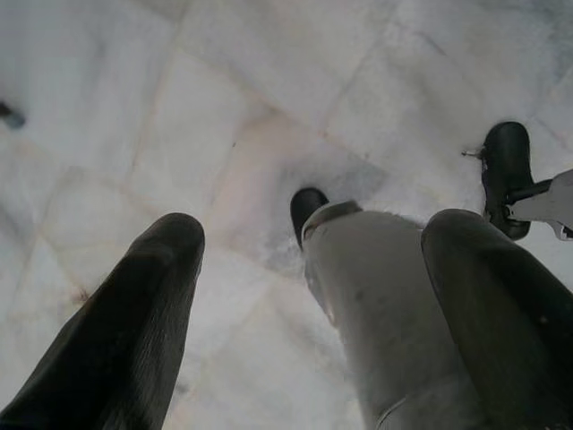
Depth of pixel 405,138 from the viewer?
57.6 cm.

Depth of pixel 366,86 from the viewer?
56.1 cm.

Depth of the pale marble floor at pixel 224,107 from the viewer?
56.9 cm.

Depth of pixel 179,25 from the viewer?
54.1 cm.

